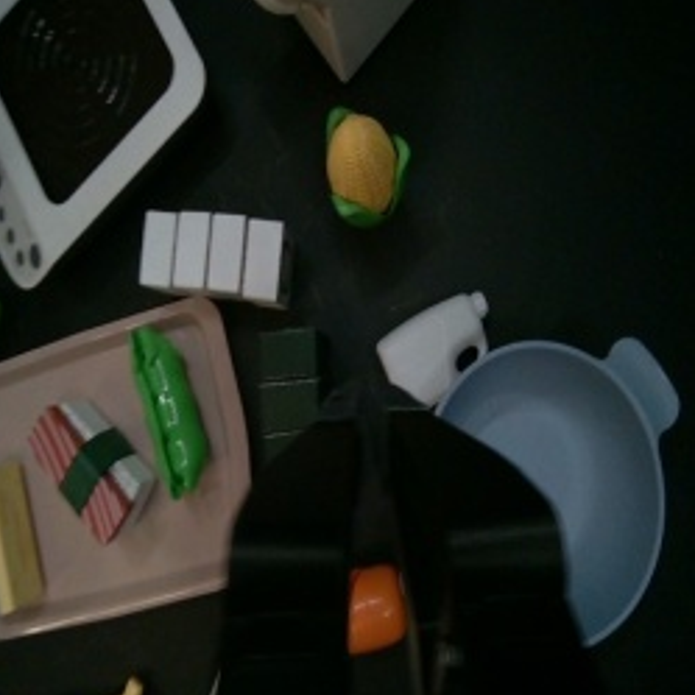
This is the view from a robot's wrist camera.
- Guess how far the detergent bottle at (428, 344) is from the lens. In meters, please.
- 0.260 m.
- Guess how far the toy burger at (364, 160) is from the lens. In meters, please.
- 0.223 m.
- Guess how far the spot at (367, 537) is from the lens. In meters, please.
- 0.283 m.
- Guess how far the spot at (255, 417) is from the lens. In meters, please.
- 0.299 m.
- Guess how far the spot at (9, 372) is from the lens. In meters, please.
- 0.318 m.
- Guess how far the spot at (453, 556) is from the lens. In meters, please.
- 0.071 m.
